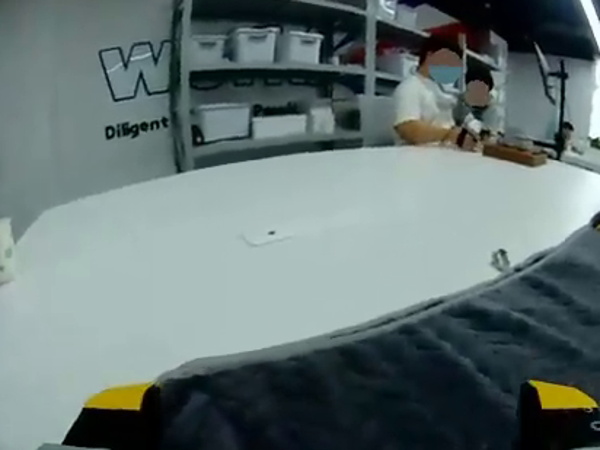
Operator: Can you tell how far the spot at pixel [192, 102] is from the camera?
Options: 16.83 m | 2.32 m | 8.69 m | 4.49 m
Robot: 2.32 m
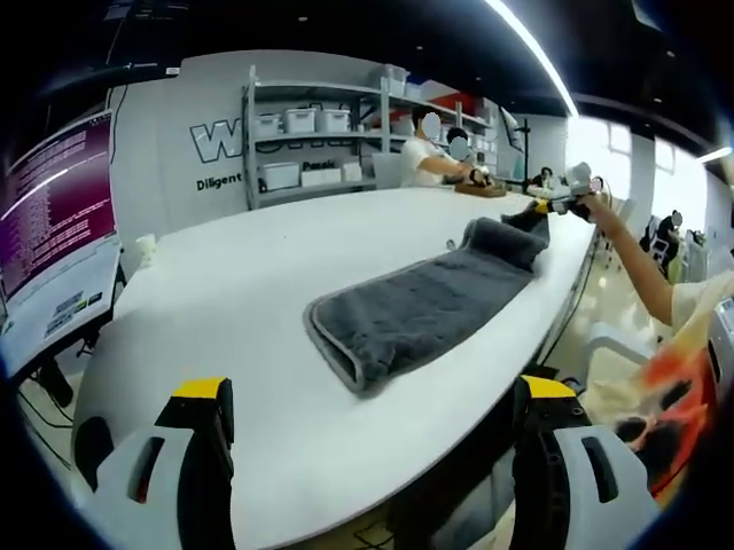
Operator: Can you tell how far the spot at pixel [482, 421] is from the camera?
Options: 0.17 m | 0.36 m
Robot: 0.17 m
